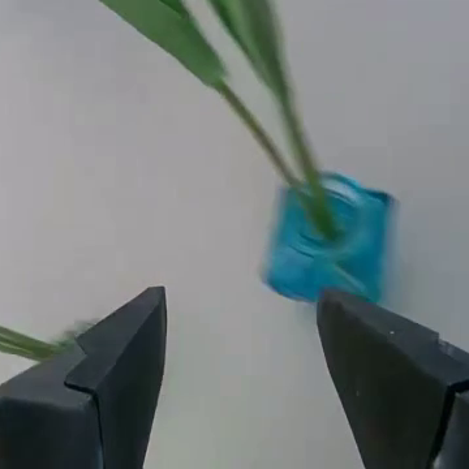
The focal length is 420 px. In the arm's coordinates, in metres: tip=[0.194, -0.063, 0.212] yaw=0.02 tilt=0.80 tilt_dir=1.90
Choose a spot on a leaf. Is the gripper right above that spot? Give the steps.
Leaf: at (189, 43)
Going straight down, the gripper lands at: (308, 379)
Error right in the picture ≈ -0.016 m
Error up in the picture ≈ 0.102 m
Picture right, in the arm's axes = (cos(yaw), sin(yaw)) = (cos(0.02), sin(0.02)) = (1.000, 0.020)
Picture up, in the arm's axes = (-sin(yaw), cos(yaw)) = (-0.020, 1.000)
Move = error right · picture right + error up · picture up = -0.016 · (1.000, 0.020) + 0.102 · (-0.020, 1.000) = (-0.018, 0.102) m
New position = tip + move = (0.194, -0.063) + (-0.018, 0.102) = (0.176, 0.039) m
Distance to move = √((-0.018)² + 0.102²) = 0.104 m
Lined up (within 0.02 m)? 0.104 ≥ 0.02, so no
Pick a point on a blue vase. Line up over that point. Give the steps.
Blue vase: at (310, 266)
Going straight down, the gripper lands at: (308, 379)
Error right in the picture ≈ 0.013 m
Error up in the picture ≈ 0.053 m
Picture right, in the arm's axes = (cos(yaw), sin(yaw)) = (cos(0.02), sin(0.02)) = (1.000, 0.020)
Picture up, in the arm's axes = (-sin(yaw), cos(yaw)) = (-0.020, 1.000)
Move = error right · picture right + error up · picture up = 0.013 · (1.000, 0.020) + 0.053 · (-0.020, 1.000) = (0.012, 0.053) m
New position = tip + move = (0.194, -0.063) + (0.012, 0.053) = (0.206, -0.010) m
Distance to move = √(0.012² + 0.053²) = 0.054 m
Lined up to begin with (within 0.02 m)? 0.054 ≥ 0.02, so no
